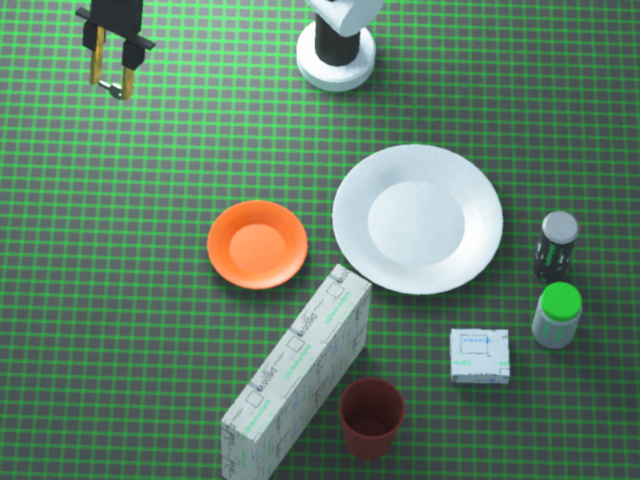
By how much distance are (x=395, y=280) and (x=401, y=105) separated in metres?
0.312

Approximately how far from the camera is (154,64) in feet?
10.899

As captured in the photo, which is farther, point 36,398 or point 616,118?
point 616,118

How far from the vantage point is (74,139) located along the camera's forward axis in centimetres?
325.5

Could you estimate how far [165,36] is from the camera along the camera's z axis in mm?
3347

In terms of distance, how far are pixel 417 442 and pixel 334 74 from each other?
0.605 meters

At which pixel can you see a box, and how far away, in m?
(296,378), 2.862 m

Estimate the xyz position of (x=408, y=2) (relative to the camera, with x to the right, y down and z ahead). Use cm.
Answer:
(14.0, -37.7, 339.1)

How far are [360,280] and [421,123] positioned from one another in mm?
435

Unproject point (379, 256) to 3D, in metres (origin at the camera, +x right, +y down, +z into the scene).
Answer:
(0.088, 0.024, 3.169)

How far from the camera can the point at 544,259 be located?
10.188 ft

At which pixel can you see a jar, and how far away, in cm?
[557,315], 302.5 cm

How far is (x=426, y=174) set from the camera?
10.616 ft

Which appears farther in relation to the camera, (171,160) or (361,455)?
(171,160)

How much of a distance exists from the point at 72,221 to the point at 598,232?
78.7cm

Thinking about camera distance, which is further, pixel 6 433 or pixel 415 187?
pixel 415 187

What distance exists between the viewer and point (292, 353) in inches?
113.36

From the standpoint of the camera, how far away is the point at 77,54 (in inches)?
130.96

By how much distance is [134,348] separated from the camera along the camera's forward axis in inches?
121.81
